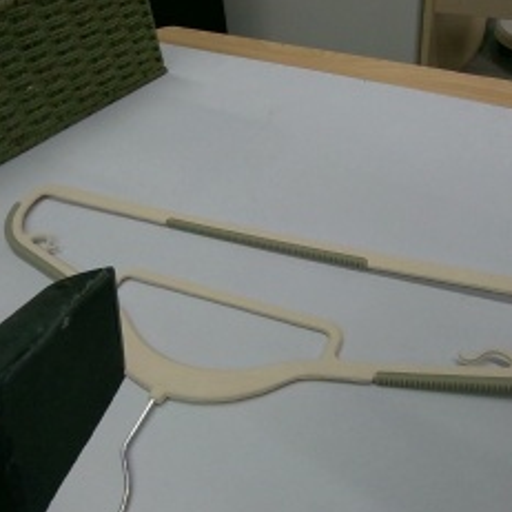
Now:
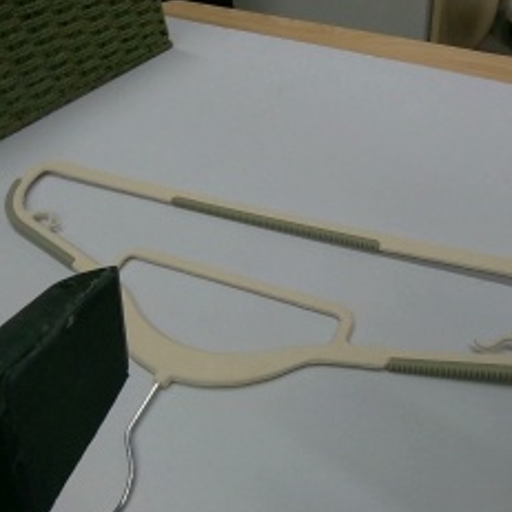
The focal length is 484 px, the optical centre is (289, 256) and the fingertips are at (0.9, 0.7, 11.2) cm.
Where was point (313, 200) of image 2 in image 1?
[303, 220]
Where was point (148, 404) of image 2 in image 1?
[144, 420]
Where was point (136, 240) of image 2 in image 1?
[132, 261]
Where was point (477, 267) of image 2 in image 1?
[462, 282]
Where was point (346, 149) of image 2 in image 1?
[336, 170]
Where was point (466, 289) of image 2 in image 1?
[451, 304]
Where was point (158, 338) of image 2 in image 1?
[153, 356]
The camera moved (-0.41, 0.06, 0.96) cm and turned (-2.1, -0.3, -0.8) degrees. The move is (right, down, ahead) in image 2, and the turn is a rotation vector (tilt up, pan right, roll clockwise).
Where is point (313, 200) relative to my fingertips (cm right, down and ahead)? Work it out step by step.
In image 1: (303, 220)
Lens distortion: small
With the camera's turn undone = (303, 220) rotated by (2.1, 0.3, 0.8) degrees = (306, 202)
Disparity in x = 306 - 313 = -7 px, too small to triangulate
Estimated depth: about 32.5 cm
Right of the camera = (x - centre x) * depth / focal length = (313 - 289) * 32.5 / 484 = 1.6 cm
Down from the camera = (y - centre y) * depth / focal length = (200 - 256) * 32.5 / 484 = -3.8 cm
From the fingertips = (right, down, depth) - fingertips = (1.6, -3.8, 32.5) - (0.9, 0.7, 11.2) = (0.7, -4.5, 21.3) cm
Between the fingers? no
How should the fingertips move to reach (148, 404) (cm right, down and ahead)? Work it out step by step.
In image 1: (144, 420)
Lens distortion: small
With the camera's turn undone = (144, 420) rotated by (2.1, 0.3, 0.8) degrees = (146, 398)
Disparity in y = 398 - 404 = -6 px, too small to triangulate
Estimated depth: about 23.1 cm
Right of the camera = (x - centre x) * depth / focal length = (148 - 289) * 23.1 / 484 = -6.7 cm
Down from the camera = (y - centre y) * depth / focal length = (404 - 256) * 23.1 / 484 = 7.1 cm
From the fingertips = (right, down, depth) - fingertips = (-6.7, 7.1, 23.1) - (0.9, 0.7, 11.2) = (-7.6, 6.4, 11.9) cm
Between the fingers? no
